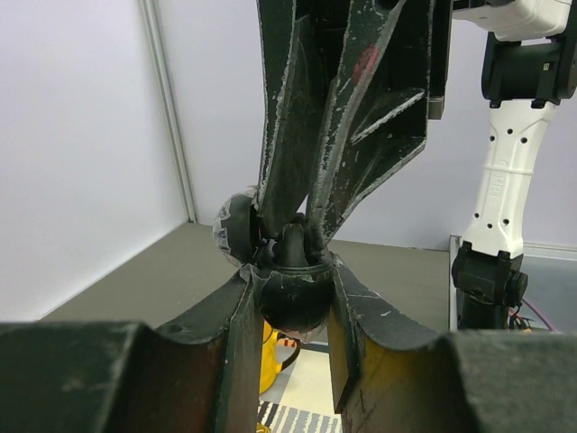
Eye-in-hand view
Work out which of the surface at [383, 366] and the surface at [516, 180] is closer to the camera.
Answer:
surface at [383, 366]
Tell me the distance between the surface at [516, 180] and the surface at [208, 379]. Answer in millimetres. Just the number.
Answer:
483
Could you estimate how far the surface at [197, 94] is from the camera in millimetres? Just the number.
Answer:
910
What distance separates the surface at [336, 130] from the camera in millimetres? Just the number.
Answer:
113
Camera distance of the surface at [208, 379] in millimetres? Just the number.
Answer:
53
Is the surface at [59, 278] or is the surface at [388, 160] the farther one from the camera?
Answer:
surface at [59, 278]
